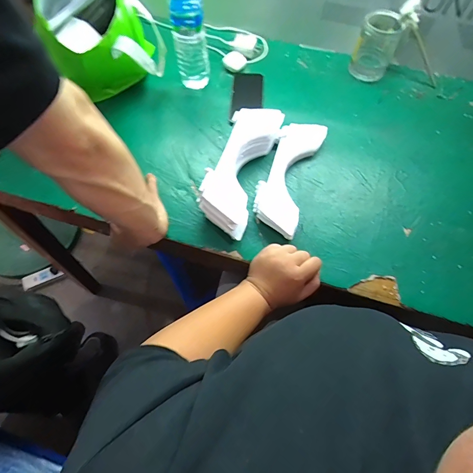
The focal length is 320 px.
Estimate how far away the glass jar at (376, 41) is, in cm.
68.0
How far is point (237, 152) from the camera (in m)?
0.52
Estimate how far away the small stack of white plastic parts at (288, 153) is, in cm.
57.9
